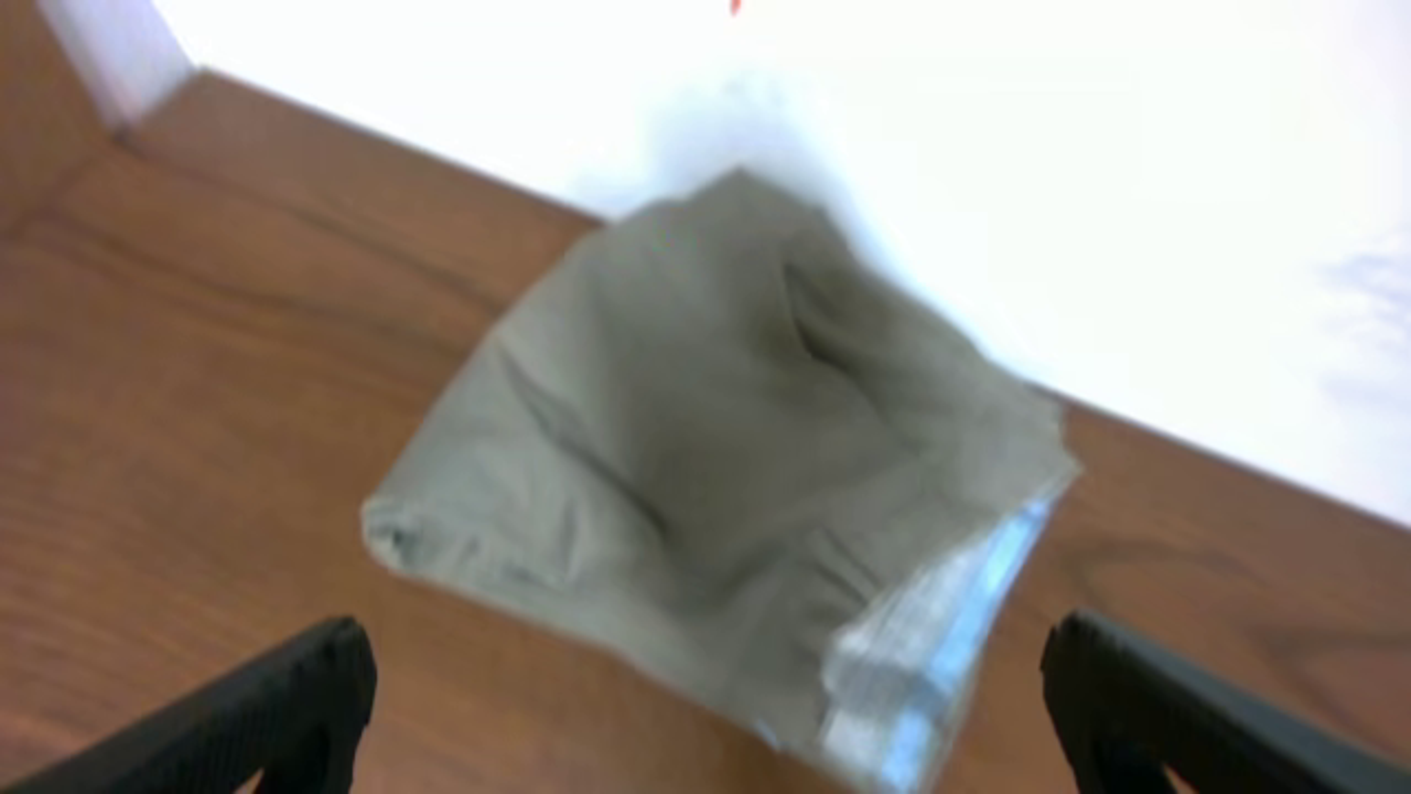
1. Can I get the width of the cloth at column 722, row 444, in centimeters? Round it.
around 24 centimeters
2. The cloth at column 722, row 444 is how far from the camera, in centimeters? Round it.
around 35 centimeters
